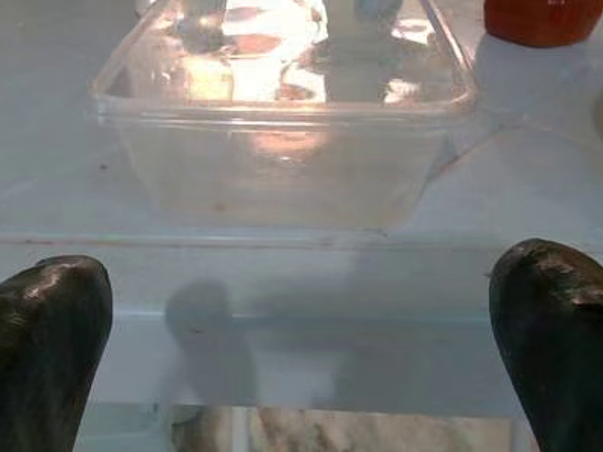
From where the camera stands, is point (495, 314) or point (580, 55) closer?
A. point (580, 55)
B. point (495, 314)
B.
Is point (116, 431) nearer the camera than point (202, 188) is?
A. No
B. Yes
A.
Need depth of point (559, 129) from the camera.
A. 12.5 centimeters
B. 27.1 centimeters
B.
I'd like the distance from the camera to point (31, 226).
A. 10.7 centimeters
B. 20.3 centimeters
B.
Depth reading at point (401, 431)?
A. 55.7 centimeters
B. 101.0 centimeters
B.
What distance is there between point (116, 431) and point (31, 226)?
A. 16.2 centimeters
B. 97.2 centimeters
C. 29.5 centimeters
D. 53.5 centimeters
D.
